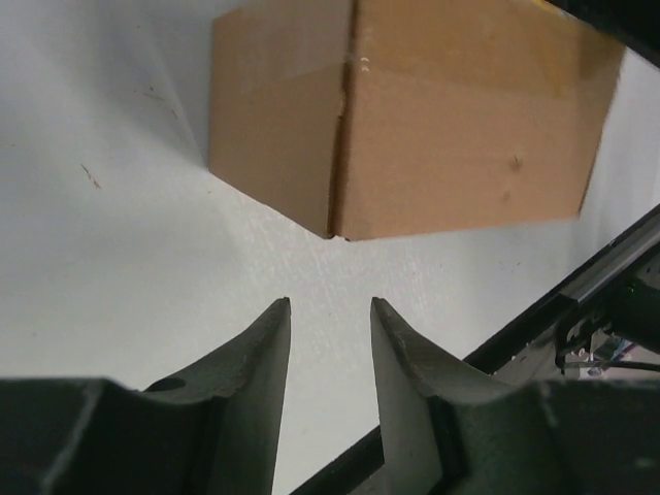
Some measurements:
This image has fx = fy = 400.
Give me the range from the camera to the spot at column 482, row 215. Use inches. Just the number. 4.9
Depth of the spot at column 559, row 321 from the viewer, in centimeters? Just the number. 39.5
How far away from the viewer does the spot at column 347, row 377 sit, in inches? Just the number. 10.4
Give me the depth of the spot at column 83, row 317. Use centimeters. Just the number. 16.7
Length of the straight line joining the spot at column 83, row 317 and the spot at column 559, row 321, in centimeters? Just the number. 40.2
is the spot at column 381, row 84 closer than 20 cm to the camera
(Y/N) Y
